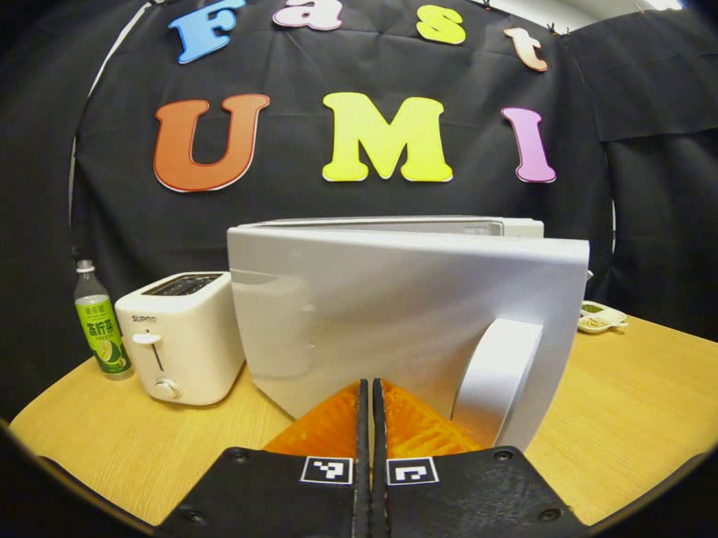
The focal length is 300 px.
Along the camera's viewing axis, the handle at (x=498, y=377) is 103 millimetres out.
Between the point at (x=235, y=54) and the toaster at (x=182, y=334), the one more in the foreground is the toaster at (x=182, y=334).
Measured from the camera, the point at (x=503, y=55) is 683 millimetres away.
The depth at the point at (x=502, y=146) is 725 millimetres.
Taking the point at (x=408, y=410) as the reference, the point at (x=568, y=433) is farther away by 99 millimetres.
